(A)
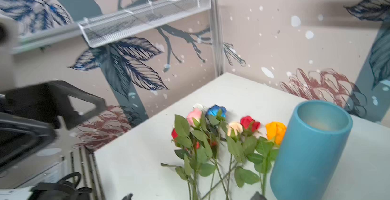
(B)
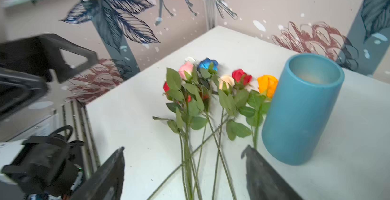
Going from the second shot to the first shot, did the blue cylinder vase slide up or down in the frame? down
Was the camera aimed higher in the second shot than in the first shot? no
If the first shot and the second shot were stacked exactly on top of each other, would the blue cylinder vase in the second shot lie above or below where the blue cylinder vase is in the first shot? above
